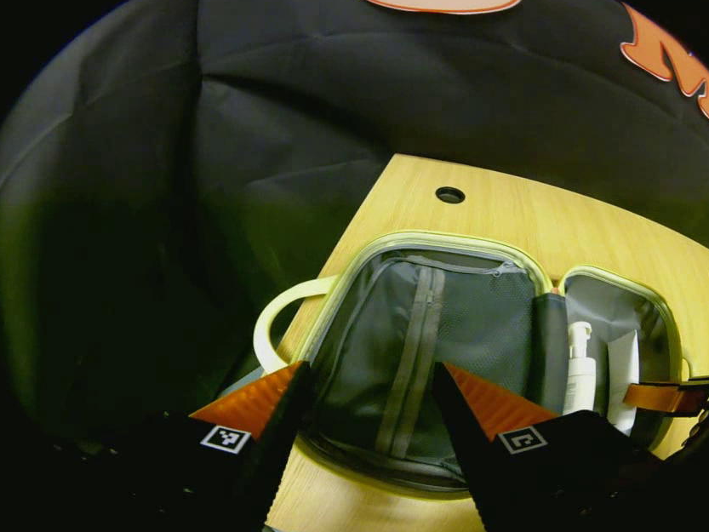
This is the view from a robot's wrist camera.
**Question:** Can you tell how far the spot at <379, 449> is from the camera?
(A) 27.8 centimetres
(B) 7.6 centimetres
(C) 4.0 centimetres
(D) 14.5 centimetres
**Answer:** (D) 14.5 centimetres

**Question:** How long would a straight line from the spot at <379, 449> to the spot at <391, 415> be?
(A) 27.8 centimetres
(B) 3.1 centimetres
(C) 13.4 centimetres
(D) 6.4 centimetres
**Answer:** (B) 3.1 centimetres

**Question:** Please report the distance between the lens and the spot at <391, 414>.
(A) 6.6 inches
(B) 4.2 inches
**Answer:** (A) 6.6 inches

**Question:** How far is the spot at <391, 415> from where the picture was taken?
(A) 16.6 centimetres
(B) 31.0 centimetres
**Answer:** (A) 16.6 centimetres

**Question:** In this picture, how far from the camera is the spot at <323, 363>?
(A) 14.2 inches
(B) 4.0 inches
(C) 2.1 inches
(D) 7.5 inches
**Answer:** (D) 7.5 inches

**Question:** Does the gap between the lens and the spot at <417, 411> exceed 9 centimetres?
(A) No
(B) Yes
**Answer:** (B) Yes

